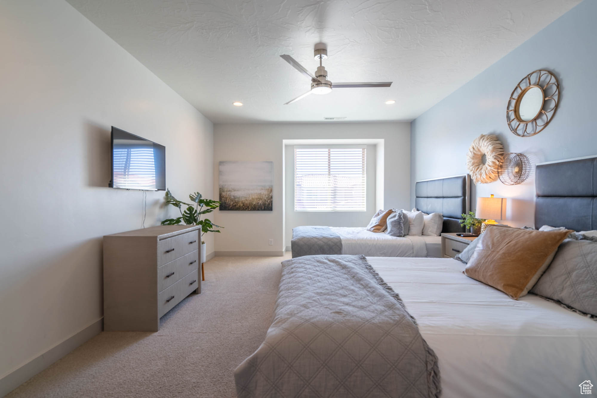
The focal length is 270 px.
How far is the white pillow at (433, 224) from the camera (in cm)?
381.8
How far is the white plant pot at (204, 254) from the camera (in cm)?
361.3
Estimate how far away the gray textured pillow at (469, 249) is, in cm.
224.4
